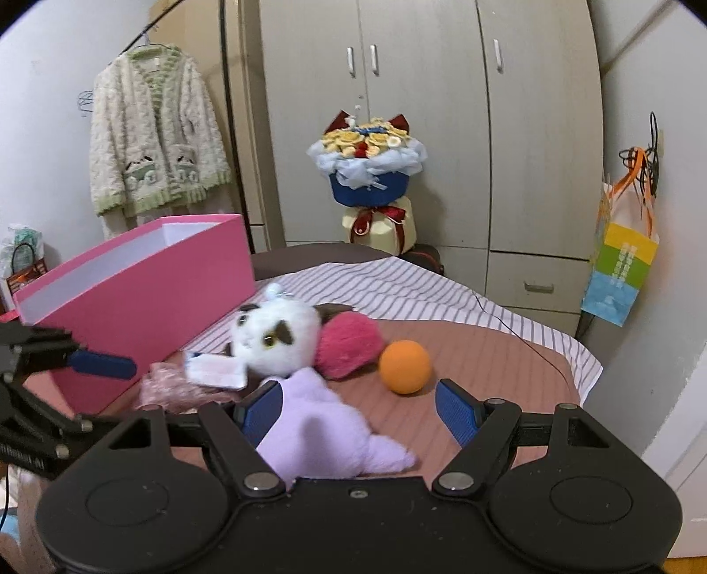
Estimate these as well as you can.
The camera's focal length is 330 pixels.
Starting from the middle of the photo, should the arm slide right or left to touch the pink box at (146, 300)? Answer: Left
If the orange ball were moved halfway toward the white plush cat, would it then be left of the white plush cat in the camera's view? Answer: No
Someone told to hand over the right one of the orange ball and the packet at (216, 371), as seen in this photo, gives the orange ball. Was that wrong? Answer: No
